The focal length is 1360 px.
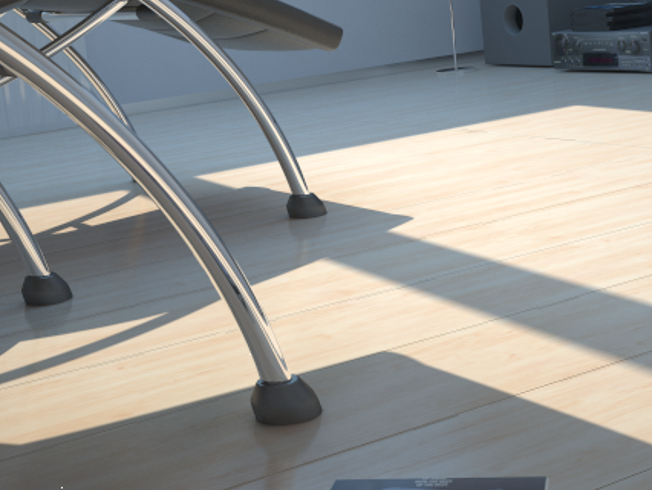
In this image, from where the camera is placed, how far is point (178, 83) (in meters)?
4.85

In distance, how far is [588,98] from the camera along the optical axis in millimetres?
3950

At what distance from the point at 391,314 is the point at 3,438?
0.57m

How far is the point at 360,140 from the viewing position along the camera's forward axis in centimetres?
357

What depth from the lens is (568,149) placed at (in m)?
3.09

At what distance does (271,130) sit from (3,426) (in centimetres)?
109

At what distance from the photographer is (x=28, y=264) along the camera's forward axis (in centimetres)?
212

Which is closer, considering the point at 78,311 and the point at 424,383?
the point at 424,383

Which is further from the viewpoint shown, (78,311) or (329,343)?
(78,311)

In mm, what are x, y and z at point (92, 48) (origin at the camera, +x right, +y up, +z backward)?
(-807, 681, -4671)

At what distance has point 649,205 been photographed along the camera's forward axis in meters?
2.39

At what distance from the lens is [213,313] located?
1973mm

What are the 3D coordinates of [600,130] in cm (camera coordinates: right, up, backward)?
(68, 28, -331)

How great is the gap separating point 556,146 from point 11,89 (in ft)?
6.67

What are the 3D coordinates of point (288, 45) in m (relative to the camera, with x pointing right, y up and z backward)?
(-0.08, 0.41, -2.78)

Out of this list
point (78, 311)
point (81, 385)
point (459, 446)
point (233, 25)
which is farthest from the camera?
point (233, 25)

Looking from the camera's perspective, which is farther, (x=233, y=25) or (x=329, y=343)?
(x=233, y=25)

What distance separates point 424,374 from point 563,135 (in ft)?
5.94

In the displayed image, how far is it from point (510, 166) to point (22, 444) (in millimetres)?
1655

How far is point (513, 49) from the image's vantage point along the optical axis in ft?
16.7

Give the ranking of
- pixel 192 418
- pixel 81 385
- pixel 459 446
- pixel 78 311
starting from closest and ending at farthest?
pixel 459 446 < pixel 192 418 < pixel 81 385 < pixel 78 311

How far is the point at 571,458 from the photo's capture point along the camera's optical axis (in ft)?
4.29

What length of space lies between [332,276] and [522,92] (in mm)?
2297
